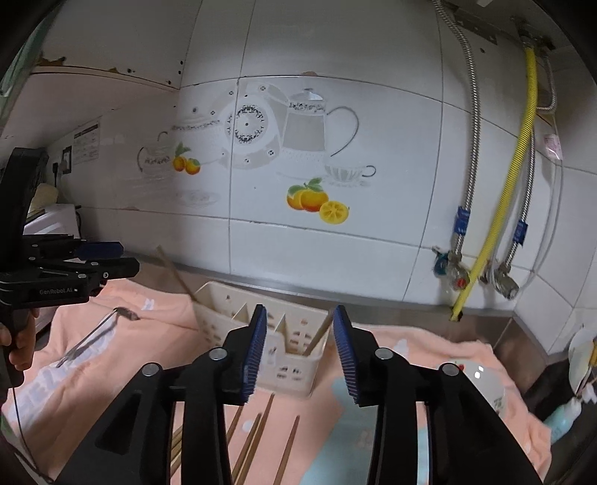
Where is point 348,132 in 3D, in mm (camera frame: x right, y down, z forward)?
(75, -179, 300)

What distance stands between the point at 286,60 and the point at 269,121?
0.11 meters

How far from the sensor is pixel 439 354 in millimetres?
356

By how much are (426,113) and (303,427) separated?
19.84 inches

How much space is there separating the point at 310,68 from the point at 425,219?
30.2 cm

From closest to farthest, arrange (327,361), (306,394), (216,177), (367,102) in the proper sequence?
(367,102) → (306,394) → (216,177) → (327,361)

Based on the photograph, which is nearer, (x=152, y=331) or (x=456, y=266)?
(x=456, y=266)

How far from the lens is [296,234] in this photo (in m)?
0.38

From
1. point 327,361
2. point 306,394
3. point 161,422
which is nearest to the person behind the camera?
point 161,422

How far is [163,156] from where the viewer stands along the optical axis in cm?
35.7

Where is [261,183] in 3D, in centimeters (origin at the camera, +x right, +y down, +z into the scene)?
(-5.8, -11.2, 35.3)

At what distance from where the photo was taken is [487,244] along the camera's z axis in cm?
29.9

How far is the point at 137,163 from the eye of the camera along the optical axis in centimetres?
36.9

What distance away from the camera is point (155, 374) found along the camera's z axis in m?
0.06

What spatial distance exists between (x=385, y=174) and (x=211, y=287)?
1.049 ft

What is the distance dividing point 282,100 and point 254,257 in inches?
10.69

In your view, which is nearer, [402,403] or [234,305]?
[402,403]

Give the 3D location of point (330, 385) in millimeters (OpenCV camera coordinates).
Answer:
(56, 221, 340)

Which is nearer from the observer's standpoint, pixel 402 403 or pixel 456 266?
pixel 402 403

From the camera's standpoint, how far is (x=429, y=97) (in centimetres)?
25.2

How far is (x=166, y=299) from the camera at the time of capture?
433mm

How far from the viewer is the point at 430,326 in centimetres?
37.1

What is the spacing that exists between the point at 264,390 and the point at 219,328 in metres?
0.13
